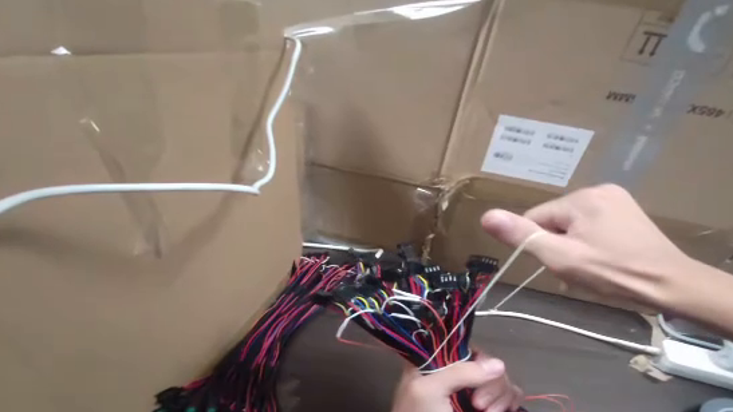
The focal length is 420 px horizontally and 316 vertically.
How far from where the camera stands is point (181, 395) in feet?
1.074

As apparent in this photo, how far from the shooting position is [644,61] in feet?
1.305

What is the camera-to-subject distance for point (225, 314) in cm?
39.3

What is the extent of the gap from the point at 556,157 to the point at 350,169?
24.9 centimetres

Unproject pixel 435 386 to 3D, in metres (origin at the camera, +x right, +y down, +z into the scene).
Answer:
(0.041, 0.146, 0.233)

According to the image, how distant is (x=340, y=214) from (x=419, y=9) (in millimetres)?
317

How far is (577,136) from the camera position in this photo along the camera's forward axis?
44.4cm

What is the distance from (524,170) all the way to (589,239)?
0.966ft

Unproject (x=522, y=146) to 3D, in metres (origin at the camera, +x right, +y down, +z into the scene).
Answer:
(0.171, -0.085, 0.470)

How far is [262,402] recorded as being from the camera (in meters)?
0.352

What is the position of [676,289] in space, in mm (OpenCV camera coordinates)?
(155, 53, 188)

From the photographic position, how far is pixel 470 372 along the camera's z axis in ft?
0.766

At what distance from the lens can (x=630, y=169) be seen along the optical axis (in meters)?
0.438

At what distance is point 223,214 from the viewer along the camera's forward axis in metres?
0.353

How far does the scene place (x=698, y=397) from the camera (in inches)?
15.12
